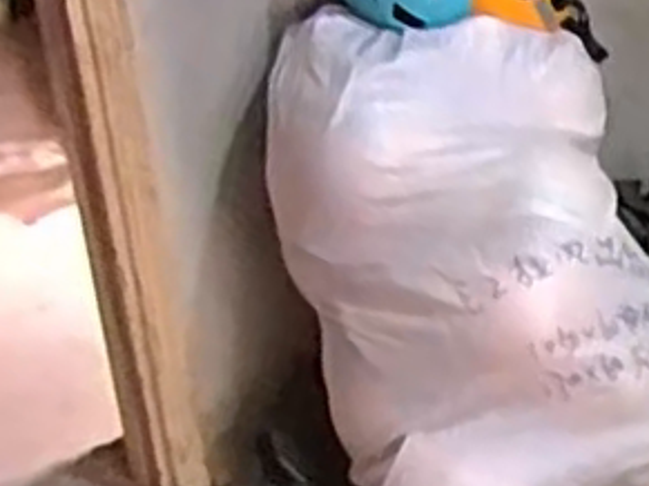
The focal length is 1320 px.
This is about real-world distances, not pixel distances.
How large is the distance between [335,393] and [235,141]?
12.61 inches

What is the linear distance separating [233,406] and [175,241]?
255mm

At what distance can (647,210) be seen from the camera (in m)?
1.802

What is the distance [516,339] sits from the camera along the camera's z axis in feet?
4.682

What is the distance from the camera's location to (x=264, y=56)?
1.565 meters

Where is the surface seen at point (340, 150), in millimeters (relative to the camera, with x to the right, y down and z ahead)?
(18, -100, 1442)

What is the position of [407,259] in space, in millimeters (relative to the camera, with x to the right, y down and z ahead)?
(88, 18, 1413)

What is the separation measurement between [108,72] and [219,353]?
0.418 meters

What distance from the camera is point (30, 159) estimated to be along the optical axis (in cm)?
287.7

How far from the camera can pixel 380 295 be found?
1.434 metres

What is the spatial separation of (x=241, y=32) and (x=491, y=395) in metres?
0.502

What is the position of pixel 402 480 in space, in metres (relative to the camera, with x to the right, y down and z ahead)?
(0.087, 0.267, 1.485)

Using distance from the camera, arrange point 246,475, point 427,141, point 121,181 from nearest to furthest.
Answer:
point 427,141
point 121,181
point 246,475

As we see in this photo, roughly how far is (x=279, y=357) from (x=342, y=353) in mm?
231

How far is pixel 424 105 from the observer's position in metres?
1.471

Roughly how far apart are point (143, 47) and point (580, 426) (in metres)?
0.637

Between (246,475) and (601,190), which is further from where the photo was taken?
(246,475)

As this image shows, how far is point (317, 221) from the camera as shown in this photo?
143.0 cm

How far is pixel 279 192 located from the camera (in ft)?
4.903

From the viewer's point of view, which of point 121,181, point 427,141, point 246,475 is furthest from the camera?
point 246,475

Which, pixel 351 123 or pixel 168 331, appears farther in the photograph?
pixel 168 331

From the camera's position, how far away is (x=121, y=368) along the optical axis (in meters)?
1.669
